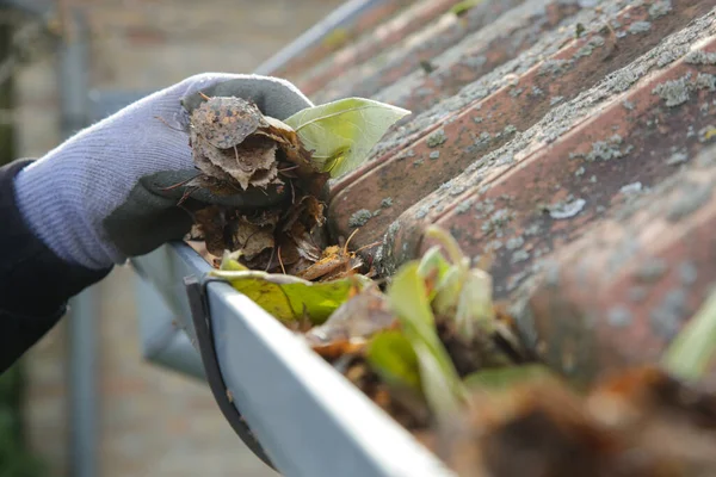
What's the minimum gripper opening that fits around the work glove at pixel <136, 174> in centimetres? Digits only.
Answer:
9.2
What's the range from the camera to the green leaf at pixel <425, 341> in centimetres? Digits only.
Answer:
54.8
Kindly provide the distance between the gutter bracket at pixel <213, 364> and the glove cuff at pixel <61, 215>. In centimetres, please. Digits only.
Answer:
27.8
